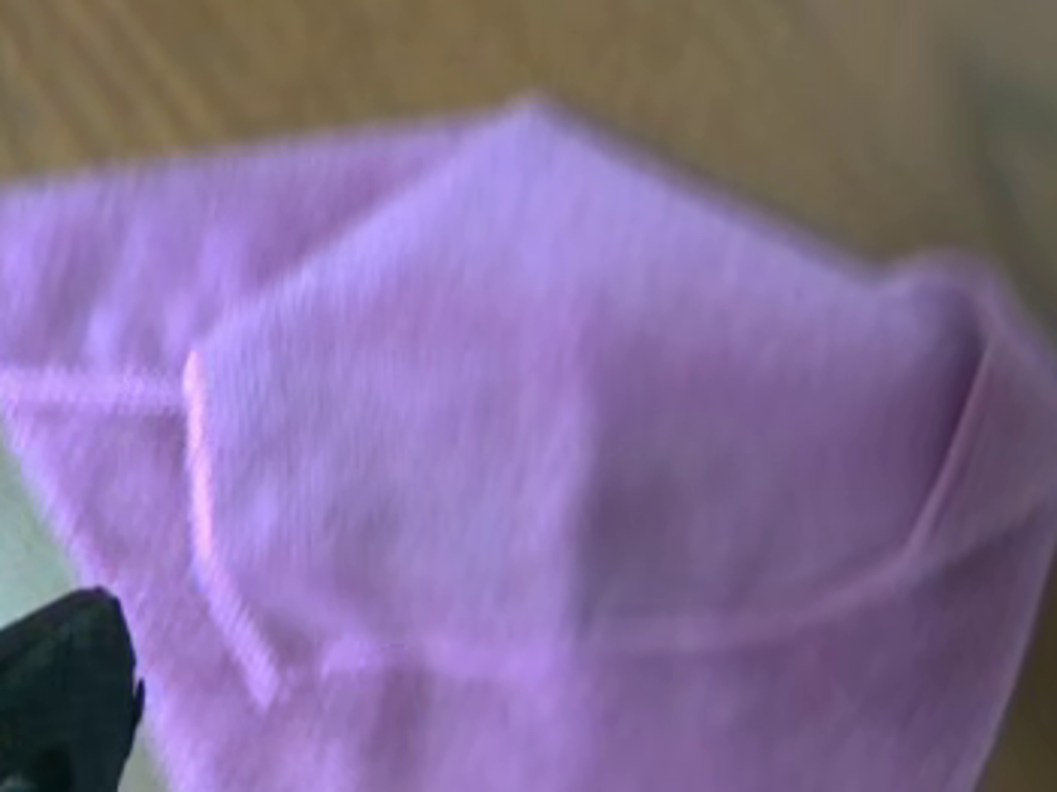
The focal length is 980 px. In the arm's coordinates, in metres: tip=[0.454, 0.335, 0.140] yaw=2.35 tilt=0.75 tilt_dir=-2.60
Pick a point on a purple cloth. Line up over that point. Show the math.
Purple cloth: at (557, 485)
Spot straight below the gripper: (465, 633)
Error right in the image ≈ 0.020 m
Error up in the image ≈ 0.035 m
Image right, in the arm's axes = (cos(yaw), sin(yaw)) = (cos(2.35), sin(2.35)) = (-0.703, 0.711)
Image up, in the arm's axes = (-sin(yaw), cos(yaw)) = (-0.711, -0.703)
Move = error right * image right + error up * image up = 0.020 * (-0.703, 0.711) + 0.035 * (-0.711, -0.703) = (-0.039, -0.010) m
New position = tip + move = (0.454, 0.335) + (-0.039, -0.010) = (0.415, 0.325) m
Distance to move = sqrt((-0.039)^2 + (-0.010)^2) = 0.040 m
Lined up already (within 0.02 m)? 0.040 >= 0.02, so no
